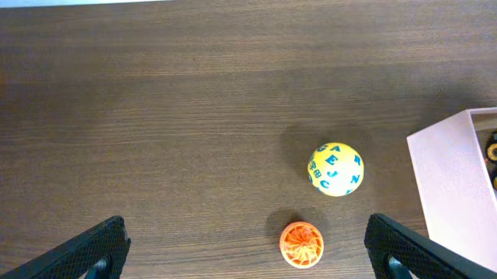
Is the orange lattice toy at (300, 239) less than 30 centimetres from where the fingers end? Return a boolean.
true
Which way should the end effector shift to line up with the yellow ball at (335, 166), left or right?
right
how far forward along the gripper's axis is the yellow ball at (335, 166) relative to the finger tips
roughly 17.6 centimetres
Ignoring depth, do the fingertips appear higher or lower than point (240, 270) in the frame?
higher
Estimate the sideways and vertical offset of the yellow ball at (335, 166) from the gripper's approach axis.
9.8 centimetres to the right, then 8.2 centimetres down
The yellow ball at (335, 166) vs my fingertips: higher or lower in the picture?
higher
